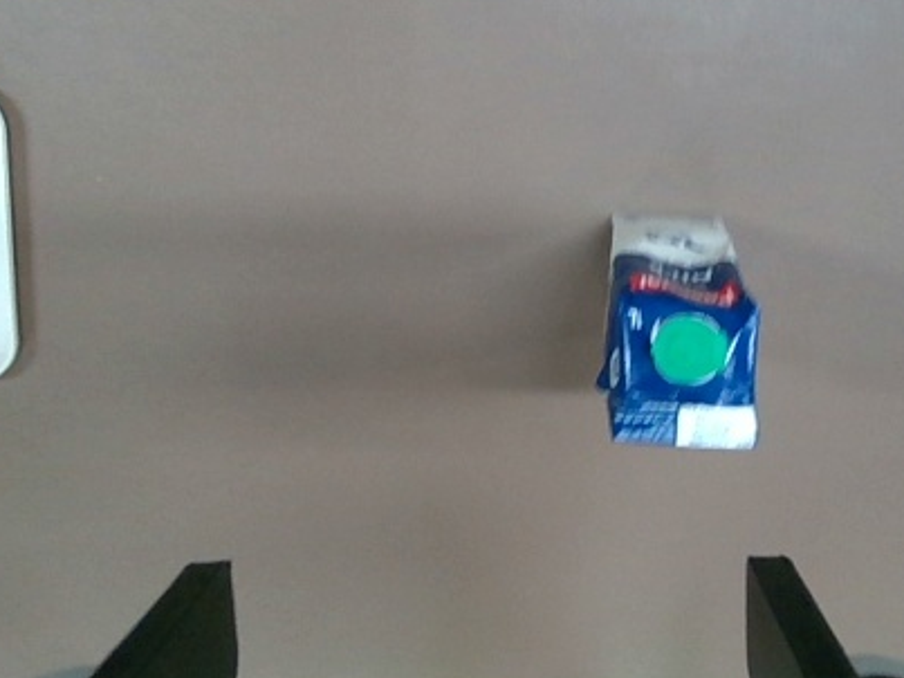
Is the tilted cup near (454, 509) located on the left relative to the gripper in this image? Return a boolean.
Not visible
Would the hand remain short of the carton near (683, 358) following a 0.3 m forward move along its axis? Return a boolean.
False
